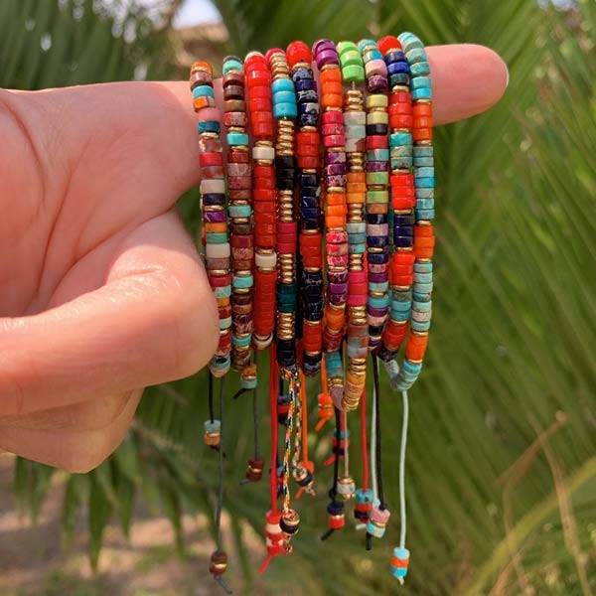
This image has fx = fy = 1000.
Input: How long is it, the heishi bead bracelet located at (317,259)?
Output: 0.102 meters
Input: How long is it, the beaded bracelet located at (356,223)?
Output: 0.091 meters
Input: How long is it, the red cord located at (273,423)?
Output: 0.037 meters
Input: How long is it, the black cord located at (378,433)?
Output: 0.036 meters
